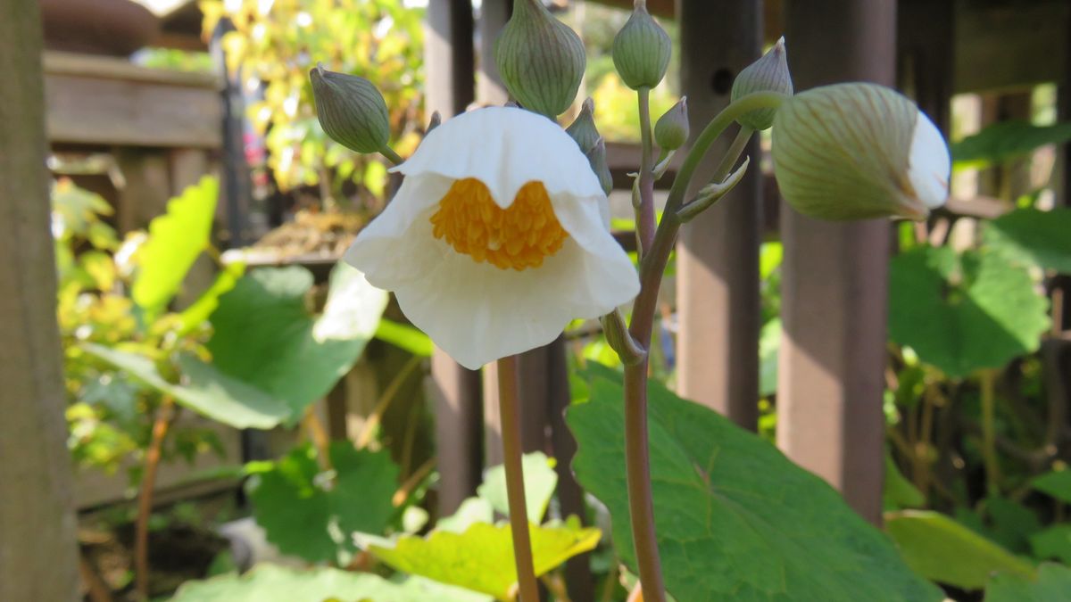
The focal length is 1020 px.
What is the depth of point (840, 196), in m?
0.17
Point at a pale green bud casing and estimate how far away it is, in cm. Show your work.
Location: (859, 154)
Opposite edges: (773, 135), (949, 176)
Apparent size = √((949 - 773)² + (176 - 135)²) = 181 px
True size ≈ 2.9 cm
Depth = focal length · true size / apparent size = 1020 · 2.9 / 181 = 16.3 cm
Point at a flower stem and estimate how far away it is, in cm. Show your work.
Location: (515, 475)
Opposite edges: (504, 358), (528, 600)
Apparent size = √((528 - 504)² + (600 - 358)²) = 243 px
True size ≈ 5.0 cm
Depth = focal length · true size / apparent size = 1020 · 5.0 / 243 = 21.0 cm
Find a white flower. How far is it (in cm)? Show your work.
Location: (497, 238)
Opposite edges: (362, 232), (623, 251)
Apparent size = √((623 - 362)² + (251 - 232)²) = 262 px
True size ≈ 4.6 cm
Depth = focal length · true size / apparent size = 1020 · 4.6 / 262 = 17.9 cm
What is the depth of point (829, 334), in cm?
36.4
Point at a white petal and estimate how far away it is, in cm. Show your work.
Location: (505, 154)
Opposite edges: (422, 144), (589, 167)
Apparent size = √((589 - 422)² + (167 - 144)²) = 169 px
True size ≈ 2.8 cm
Depth = focal length · true size / apparent size = 1020 · 2.8 / 169 = 16.9 cm
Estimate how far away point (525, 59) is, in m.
0.19
